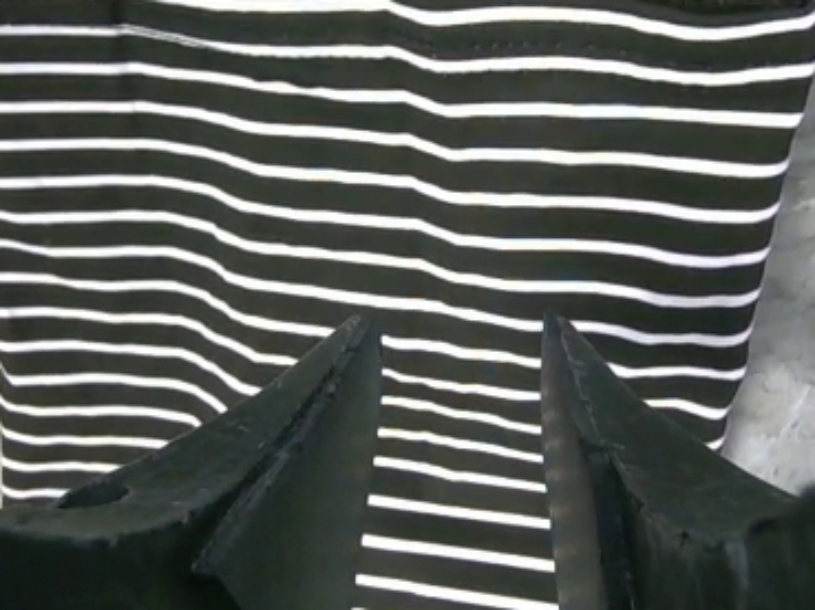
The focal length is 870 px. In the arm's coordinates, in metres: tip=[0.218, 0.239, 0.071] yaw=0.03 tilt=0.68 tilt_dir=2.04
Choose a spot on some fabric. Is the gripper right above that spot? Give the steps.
Fabric: at (458, 113)
Going straight down, the gripper lands at: (533, 264)
Offset right in the image ≈ -0.018 m
Offset up in the image ≈ 0.032 m
Image right, in the arm's axes = (cos(yaw), sin(yaw)) = (cos(0.03), sin(0.03)) = (1.000, 0.030)
Image up, in the arm's axes = (-sin(yaw), cos(yaw)) = (-0.030, 1.000)
Move = offset right × image right + offset up × image up = -0.018 × (1.000, 0.030) + 0.032 × (-0.030, 1.000) = (-0.019, 0.031) m
Target = tip + move = (0.218, 0.239) + (-0.019, 0.031) = (0.199, 0.270) m
Distance to move = √((-0.019)² + 0.031²) = 0.036 m
Lined up (within 0.02 m)? 0.036 ≥ 0.02, so no
